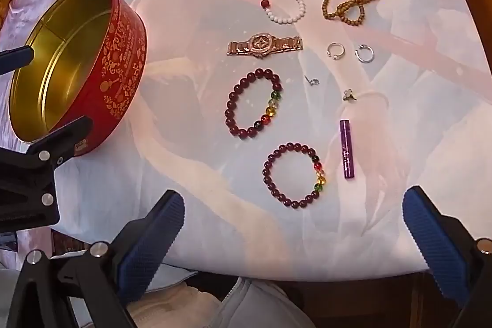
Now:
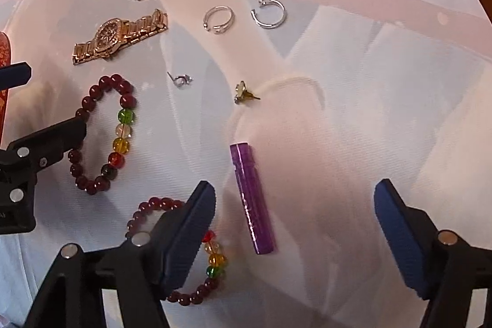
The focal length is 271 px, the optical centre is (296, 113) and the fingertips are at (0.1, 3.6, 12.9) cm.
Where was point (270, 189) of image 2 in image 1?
[355, 146]
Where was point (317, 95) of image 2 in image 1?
[385, 103]
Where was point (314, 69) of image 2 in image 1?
[385, 89]
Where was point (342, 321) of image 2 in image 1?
[380, 229]
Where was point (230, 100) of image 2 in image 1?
[340, 98]
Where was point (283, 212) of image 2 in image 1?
[360, 159]
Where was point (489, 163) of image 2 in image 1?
[473, 157]
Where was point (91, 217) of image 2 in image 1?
[234, 153]
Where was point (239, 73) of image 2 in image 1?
[346, 84]
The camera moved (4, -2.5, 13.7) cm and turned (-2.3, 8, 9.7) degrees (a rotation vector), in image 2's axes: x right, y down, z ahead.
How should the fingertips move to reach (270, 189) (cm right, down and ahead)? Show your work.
In image 1: (355, 146)
Lens distortion: small
Corrected for the turn = (355, 146) rotated by (2.3, -8, -9.7) degrees = (320, 127)
Shift in y = 127 - 189 = -62 px
Pixels from centre = 127 - 113 = 14 px
Depth = (focal length * move down - pixels from centre * move ahead) / shift = (271 * (-2.5) - 14 * 13.7) / (-62) = (-677.5 - 191.8) / (-62) = -869.3 / (-62) = 14.0 cm
Right of the camera = (x - centre x) * depth / focal length = (270 - 296) * 14.0 / 271 = -1.3 cm
Down from the camera = (y - centre y) * depth / focal length = (189 - 113) * 14.0 / 271 = 3.9 cm
From the fingertips = (right, down, depth) - fingertips = (-1.3, 3.9, 14.0) - (0.1, 3.6, 12.9) = (-1.4, 0.3, 1.1) cm
Between the fingers? maybe
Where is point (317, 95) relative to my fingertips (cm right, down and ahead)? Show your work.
In image 1: (385, 103)
Lens distortion: too large to triangulate
Estimated depth ~ 15.1 cm
Right of the camera = (x - centre x) * depth / focal length = (317 - 296) * 15.1 / 271 = 1.2 cm
Down from the camera = (y - centre y) * depth / focal length = (95 - 113) * 15.1 / 271 = -1.0 cm
From the fingertips = (right, down, depth) - fingertips = (1.2, -1.0, 15.1) - (0.1, 3.6, 12.9) = (1.1, -4.6, 2.2) cm
Between the fingers? no
